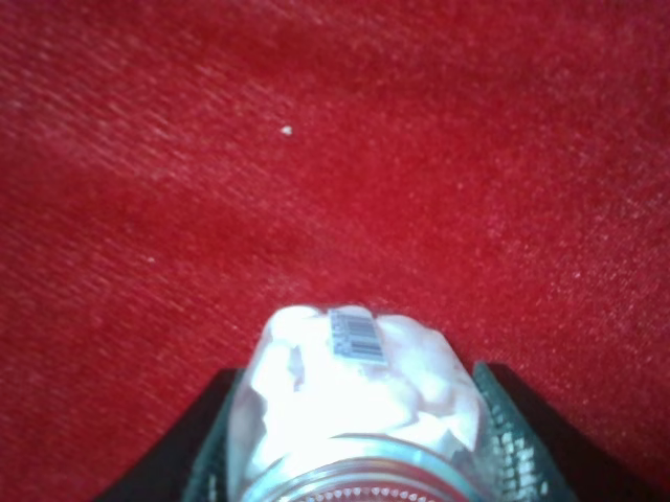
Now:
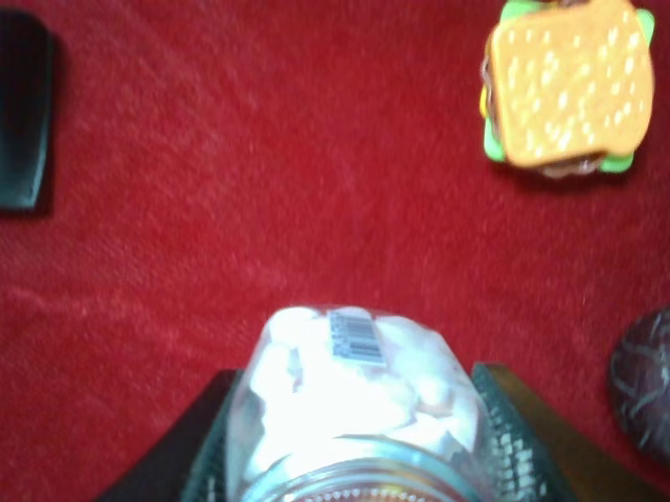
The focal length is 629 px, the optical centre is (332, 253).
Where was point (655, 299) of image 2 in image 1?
out of view
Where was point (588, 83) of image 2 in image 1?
out of view
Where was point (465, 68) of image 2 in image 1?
out of view
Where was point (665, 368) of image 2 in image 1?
out of view
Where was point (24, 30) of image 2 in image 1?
out of view
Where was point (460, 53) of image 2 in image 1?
out of view
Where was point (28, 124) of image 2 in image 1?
out of view
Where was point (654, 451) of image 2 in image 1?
out of view
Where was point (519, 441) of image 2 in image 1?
on the gripper
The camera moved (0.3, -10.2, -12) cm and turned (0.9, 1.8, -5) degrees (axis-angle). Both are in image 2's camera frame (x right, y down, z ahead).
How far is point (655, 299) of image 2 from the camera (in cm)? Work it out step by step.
Match in image 1: out of view, so can't triangulate
Depth ≈ 24.7 cm
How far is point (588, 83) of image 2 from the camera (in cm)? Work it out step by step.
Match in image 1: out of view, so can't triangulate
Depth ≈ 21.2 cm
